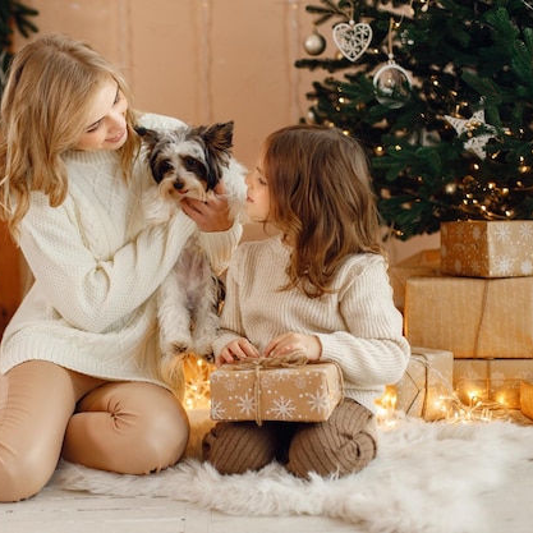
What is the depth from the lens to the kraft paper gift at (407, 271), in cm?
259.8
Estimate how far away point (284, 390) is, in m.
1.706
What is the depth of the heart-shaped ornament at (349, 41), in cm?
255.3
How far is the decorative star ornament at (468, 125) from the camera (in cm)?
235.2
